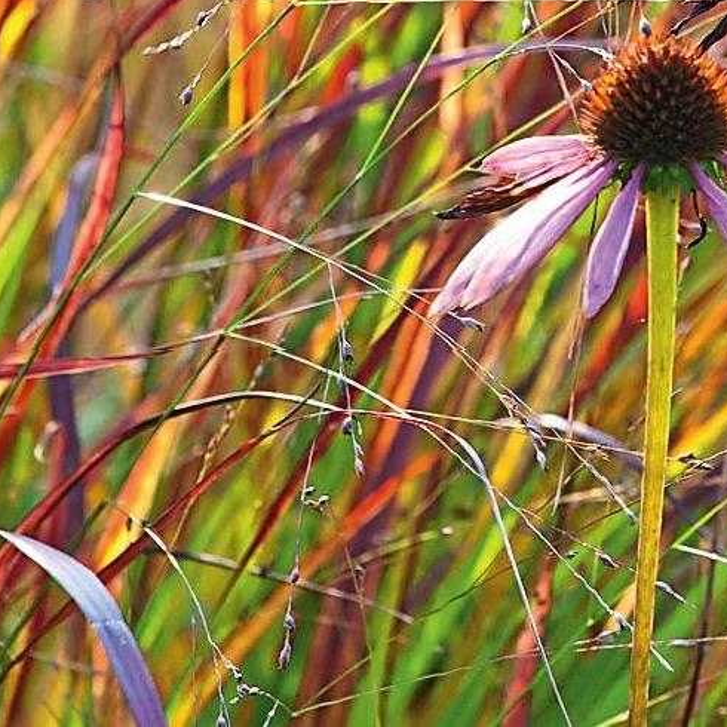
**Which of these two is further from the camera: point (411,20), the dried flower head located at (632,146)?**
point (411,20)

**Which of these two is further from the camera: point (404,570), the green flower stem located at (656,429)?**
point (404,570)

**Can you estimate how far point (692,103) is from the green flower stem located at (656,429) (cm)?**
5.8 centimetres

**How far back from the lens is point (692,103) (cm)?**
44.8 centimetres

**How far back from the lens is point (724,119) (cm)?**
45.1 centimetres

